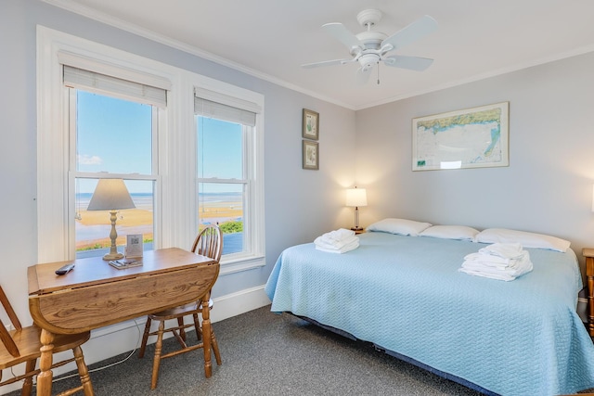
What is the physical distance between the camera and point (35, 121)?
5.91ft

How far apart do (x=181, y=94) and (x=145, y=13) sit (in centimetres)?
59

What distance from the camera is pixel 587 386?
130 cm

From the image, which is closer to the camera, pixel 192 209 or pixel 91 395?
pixel 91 395

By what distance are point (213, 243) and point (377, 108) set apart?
2917 mm

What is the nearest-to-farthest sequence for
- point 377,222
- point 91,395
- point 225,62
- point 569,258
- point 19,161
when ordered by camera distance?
point 91,395
point 19,161
point 569,258
point 225,62
point 377,222

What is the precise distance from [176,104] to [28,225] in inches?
50.6

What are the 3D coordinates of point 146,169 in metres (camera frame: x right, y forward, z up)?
(-1.19, 2.34, 0.23)

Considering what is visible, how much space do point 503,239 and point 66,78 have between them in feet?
11.7

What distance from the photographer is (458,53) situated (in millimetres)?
2572

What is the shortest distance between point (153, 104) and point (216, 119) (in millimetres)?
571

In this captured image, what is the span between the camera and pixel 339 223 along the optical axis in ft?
13.0

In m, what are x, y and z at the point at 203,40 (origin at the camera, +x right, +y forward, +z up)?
(-0.74, 2.37, 1.26)

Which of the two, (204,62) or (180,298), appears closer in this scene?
(180,298)

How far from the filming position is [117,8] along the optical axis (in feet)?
6.40

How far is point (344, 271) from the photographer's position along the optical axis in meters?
2.08

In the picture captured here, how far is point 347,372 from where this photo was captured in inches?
73.4

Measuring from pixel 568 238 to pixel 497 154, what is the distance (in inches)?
37.9

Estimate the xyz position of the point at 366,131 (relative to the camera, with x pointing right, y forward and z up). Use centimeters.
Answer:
(95, 409, 92)

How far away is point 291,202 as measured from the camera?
3.33 m

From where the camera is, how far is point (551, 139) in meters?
2.72

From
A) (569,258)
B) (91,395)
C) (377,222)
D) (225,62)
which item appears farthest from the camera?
(377,222)

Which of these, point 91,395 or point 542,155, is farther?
point 542,155
